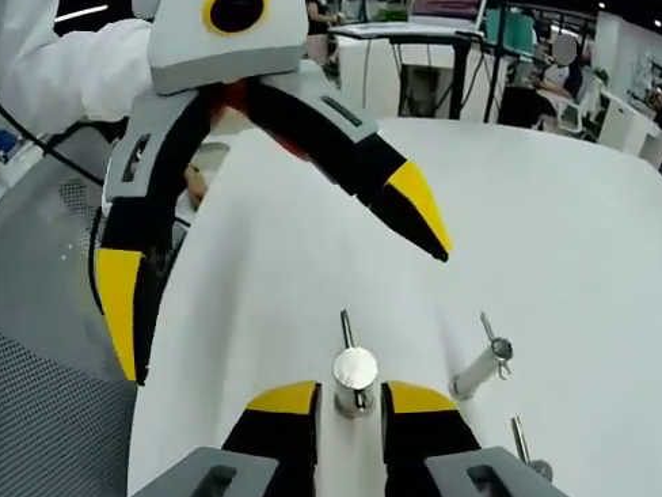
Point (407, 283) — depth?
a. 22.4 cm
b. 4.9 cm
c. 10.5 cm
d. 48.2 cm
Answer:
a.
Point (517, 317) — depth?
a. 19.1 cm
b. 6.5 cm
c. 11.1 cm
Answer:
a.
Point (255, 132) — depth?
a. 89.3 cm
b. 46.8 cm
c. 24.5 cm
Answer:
b.
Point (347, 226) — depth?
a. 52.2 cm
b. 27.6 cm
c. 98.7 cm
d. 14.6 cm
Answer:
b.
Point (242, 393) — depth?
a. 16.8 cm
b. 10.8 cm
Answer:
a.
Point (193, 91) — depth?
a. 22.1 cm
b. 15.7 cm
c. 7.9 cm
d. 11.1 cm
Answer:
d.
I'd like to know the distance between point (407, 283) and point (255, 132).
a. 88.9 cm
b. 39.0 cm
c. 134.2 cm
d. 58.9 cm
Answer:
b.
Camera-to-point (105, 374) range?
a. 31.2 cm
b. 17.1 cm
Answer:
b.
